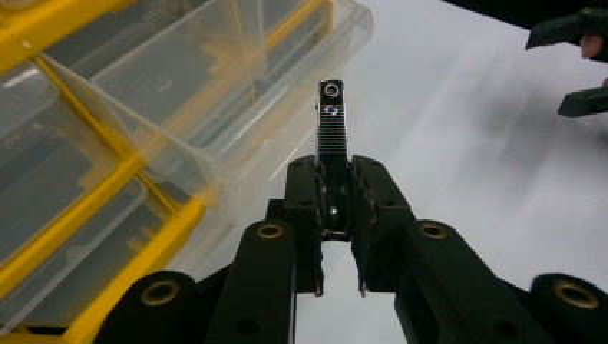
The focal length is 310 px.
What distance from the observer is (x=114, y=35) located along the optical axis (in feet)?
0.540

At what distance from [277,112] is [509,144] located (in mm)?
338

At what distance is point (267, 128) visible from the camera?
126 millimetres

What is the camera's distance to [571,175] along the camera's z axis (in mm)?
336

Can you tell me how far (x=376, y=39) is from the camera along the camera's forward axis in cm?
45.0

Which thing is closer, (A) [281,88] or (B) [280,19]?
(A) [281,88]

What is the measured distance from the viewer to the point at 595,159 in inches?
13.62

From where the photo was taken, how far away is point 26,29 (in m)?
0.126

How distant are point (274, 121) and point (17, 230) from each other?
154mm

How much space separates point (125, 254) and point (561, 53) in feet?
1.919

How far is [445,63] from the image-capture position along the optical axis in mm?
424

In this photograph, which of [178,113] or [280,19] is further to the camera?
[280,19]

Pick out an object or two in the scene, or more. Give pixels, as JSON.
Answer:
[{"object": "pulled-out clear drawer", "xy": [237, 65]}, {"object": "shiny metal nail clipper", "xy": [331, 121]}]

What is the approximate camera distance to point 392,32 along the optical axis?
18.03 inches

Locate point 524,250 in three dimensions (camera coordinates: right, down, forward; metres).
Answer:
(0.210, 0.074, 0.295)

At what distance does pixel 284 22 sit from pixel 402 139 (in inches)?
7.16

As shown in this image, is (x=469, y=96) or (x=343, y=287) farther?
(x=469, y=96)

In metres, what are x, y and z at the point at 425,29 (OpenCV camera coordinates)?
(0.180, -0.213, 0.460)
